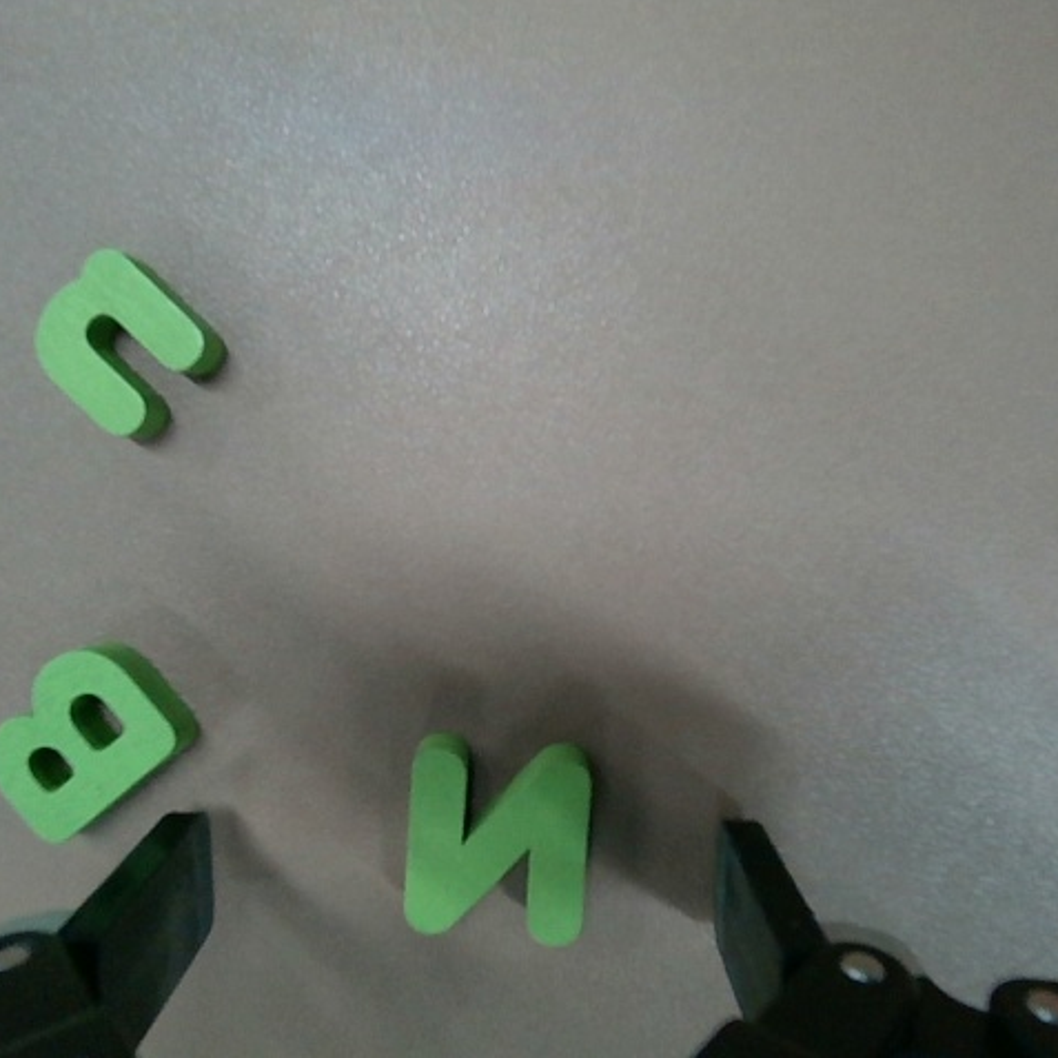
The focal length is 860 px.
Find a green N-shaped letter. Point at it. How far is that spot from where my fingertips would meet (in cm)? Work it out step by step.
Where the fingertips would meet: pixel (465, 860), depth ≈ 16.4 cm
Green N-shaped letter: pixel (540, 819), depth ≈ 14.1 cm
Ahead = object depth − fingertip depth = 14.1 − 16.4 = -2.3 cm
Right of the fingertips ≈ 1.4 cm
Down from the fingertips ≈ -1.6 cm
Distance = √(ahead² + right² + down²) = √((-2.3)² + 1.4² + (-1.6)²) = 3.1 cm
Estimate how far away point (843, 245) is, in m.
0.138
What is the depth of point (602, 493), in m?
0.143
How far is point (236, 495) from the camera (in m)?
0.146
